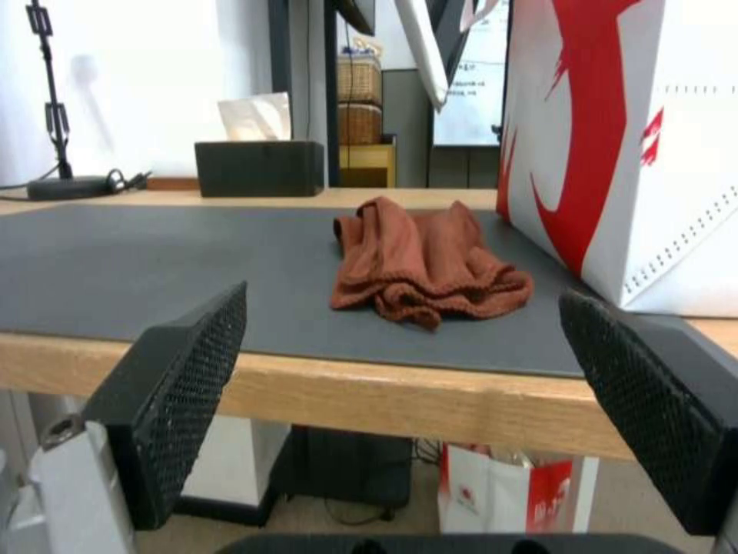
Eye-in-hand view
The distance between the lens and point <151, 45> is 87.4 centimetres.
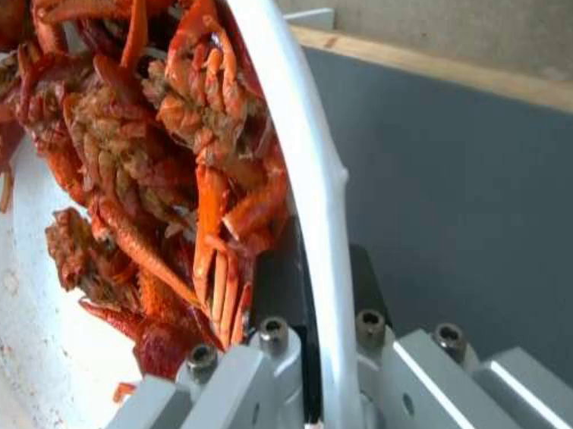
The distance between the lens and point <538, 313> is 24.8 centimetres.
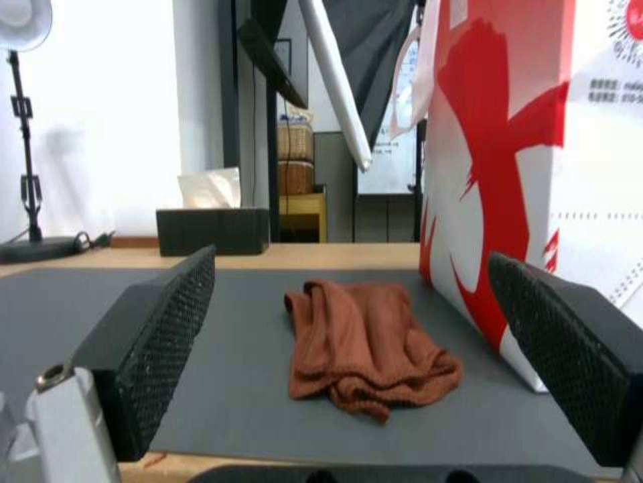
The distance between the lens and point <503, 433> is 20.2 centimetres.
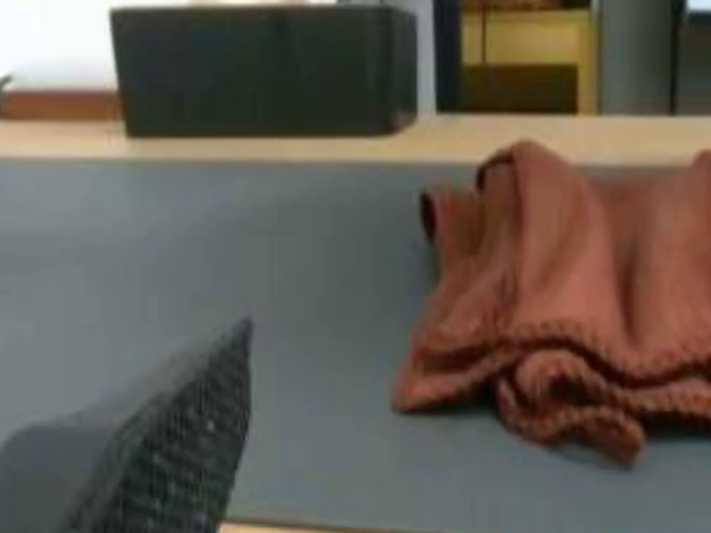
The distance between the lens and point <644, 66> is 256.4 centimetres.
